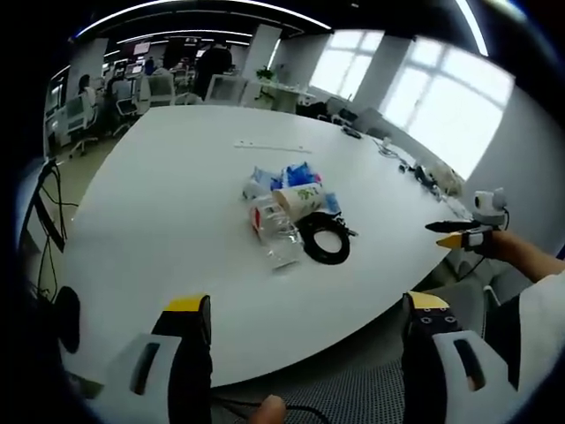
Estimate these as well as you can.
| camera range to pixel (432, 333) | 5.6 cm |
| range to pixel (378, 244) | 41.8 cm |
| camera-nearest of pixel (450, 132) and pixel (300, 172) | pixel (300, 172) |
| camera distance pixel (365, 79) minus pixel (368, 276) | 215.8 cm |
| dist pixel (368, 276) to pixel (450, 132) | 254.1 cm |
| spatial distance pixel (432, 333) to pixel (365, 79) | 365.0 cm |
| estimated depth of pixel (260, 80) | 283.4 cm |
